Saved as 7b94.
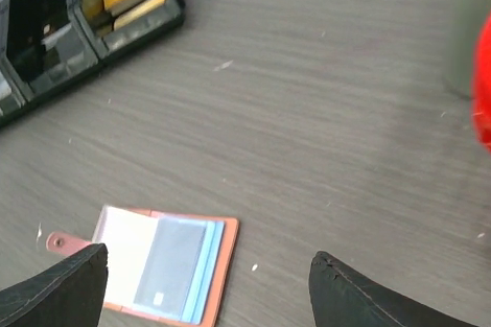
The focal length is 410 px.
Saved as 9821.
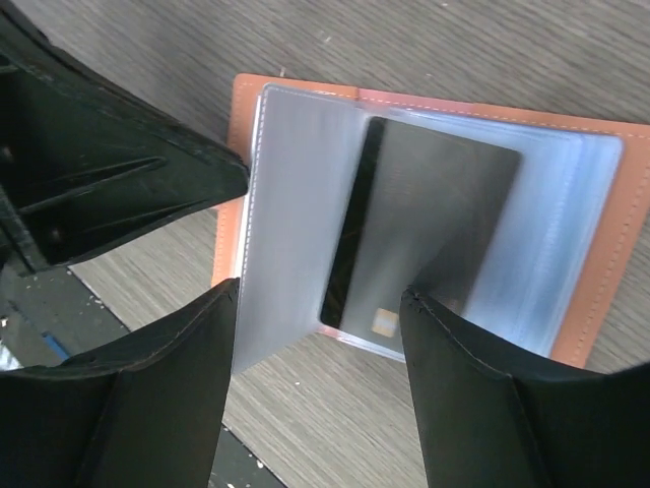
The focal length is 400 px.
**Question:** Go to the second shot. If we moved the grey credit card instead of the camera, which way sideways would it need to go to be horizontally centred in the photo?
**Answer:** left

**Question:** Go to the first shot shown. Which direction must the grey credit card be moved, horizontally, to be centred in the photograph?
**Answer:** right

